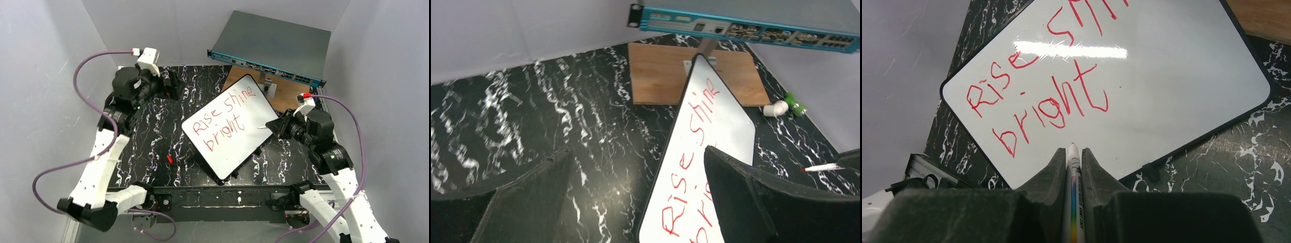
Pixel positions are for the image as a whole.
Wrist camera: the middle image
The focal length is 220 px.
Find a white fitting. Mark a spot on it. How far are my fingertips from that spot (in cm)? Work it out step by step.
Where the fingertips would meet: pixel (638, 149), depth ≈ 14.9 cm
White fitting: pixel (777, 108), depth ≈ 64.8 cm
Ahead = object depth − fingertip depth = 64.8 − 14.9 = 49.9 cm
Right of the fingertips ≈ 40.9 cm
Down from the fingertips ≈ -6.4 cm
Straight-line distance = √(ahead² + right² + down²) = √(49.9² + 40.9² + (-6.4)²) = 64.8 cm
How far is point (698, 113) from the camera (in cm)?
43.6
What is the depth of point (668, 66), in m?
0.676
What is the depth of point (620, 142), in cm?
54.6
